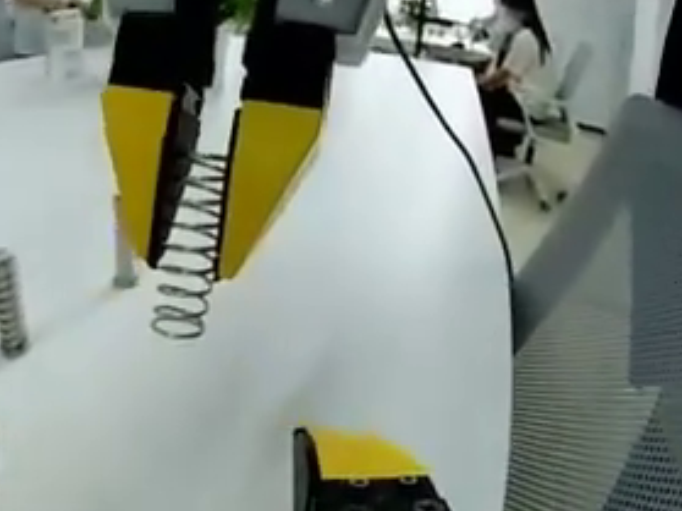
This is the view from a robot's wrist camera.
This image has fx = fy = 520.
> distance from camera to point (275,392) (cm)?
24.8 cm
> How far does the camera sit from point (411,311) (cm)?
33.4 cm
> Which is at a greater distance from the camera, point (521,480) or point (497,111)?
point (497,111)
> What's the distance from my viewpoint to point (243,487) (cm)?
19.4 cm
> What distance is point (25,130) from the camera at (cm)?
56.2 cm
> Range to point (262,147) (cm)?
12.6 cm
